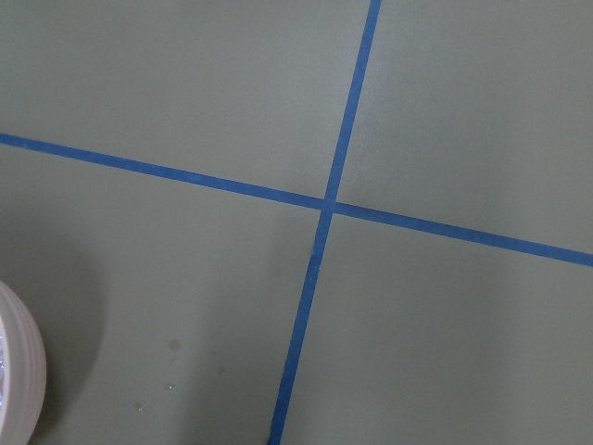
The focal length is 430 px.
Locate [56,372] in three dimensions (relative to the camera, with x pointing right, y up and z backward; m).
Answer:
(-0.195, -0.122, -0.346)

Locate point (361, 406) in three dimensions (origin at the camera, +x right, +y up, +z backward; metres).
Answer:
(0.049, -0.141, -0.326)

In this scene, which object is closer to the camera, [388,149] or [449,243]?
[449,243]

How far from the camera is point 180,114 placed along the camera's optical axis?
1.305 ft

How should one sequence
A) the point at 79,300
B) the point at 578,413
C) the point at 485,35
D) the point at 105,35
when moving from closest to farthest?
the point at 578,413, the point at 79,300, the point at 485,35, the point at 105,35

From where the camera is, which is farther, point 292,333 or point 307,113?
point 307,113

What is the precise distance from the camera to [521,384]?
323mm

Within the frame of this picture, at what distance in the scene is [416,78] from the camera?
15.42 inches

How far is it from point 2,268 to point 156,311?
0.476 feet

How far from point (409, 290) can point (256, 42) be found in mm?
271

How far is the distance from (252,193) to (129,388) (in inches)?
7.34

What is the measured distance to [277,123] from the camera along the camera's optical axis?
389 millimetres

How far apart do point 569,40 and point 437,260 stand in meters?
0.244

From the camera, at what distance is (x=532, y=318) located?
33.4cm

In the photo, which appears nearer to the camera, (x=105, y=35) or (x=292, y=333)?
(x=292, y=333)

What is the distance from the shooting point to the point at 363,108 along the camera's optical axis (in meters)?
0.388

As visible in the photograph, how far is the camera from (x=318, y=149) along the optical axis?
14.97 inches

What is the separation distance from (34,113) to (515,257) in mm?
452

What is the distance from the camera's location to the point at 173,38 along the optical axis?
419 mm

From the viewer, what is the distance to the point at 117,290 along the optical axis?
1.180 feet

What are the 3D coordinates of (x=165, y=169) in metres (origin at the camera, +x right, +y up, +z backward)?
(-0.119, 0.047, -0.384)

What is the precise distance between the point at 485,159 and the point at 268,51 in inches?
8.77

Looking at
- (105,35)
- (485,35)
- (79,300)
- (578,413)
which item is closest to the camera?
(578,413)
